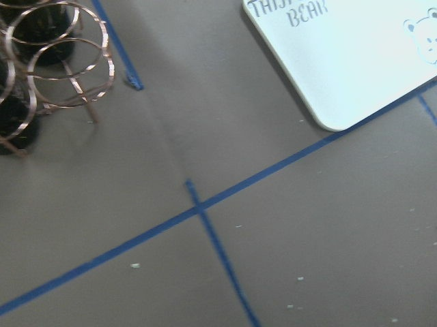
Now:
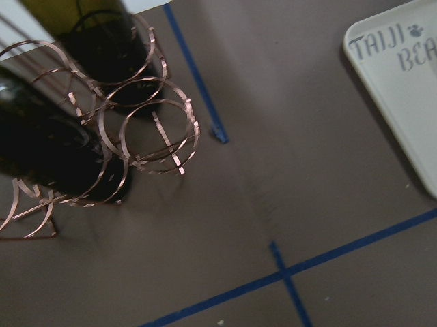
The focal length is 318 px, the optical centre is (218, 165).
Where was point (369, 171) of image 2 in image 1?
[267, 110]
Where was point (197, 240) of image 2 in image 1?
[112, 184]
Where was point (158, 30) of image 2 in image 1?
out of view
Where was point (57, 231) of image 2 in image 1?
out of view
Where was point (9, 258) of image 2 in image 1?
out of view
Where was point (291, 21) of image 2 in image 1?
out of view
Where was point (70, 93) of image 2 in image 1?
out of view
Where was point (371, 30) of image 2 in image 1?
out of view
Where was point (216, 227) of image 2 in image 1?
[131, 170]
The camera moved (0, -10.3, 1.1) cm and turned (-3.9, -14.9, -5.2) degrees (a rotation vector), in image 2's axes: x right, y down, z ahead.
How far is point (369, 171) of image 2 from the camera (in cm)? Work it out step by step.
Same point in image 1: (267, 110)
Lens distortion: small
With the camera's turn undone = (267, 110) rotated by (3.9, 14.9, 5.2) degrees = (365, 91)
Disparity in y = 91 - 171 = -80 px
Pixels from centre = 91 - 165 = -74 px
Depth = (focal length * move down - pixels from centre * move ahead) / disparity = (318 * (-10.3) - (-74) * 1.1) / (-80) = (-3275.4 - (-81.4)) / (-80) = -3194 / (-80) = 39.9 cm
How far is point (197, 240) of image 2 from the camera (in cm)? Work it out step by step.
Same point in image 1: (112, 184)
Lens distortion: small
With the camera's turn undone = (112, 184) rotated by (3.9, 14.9, 5.2) degrees = (198, 156)
Disparity in y = 156 - 240 = -84 px
Pixels from centre = 156 - 165 = -9 px
Depth = (focal length * move down - pixels from centre * move ahead) / disparity = (318 * (-10.3) - (-9) * 1.1) / (-84) = (-3275.4 - (-9.9)) / (-84) = -3265.5 / (-84) = 38.9 cm
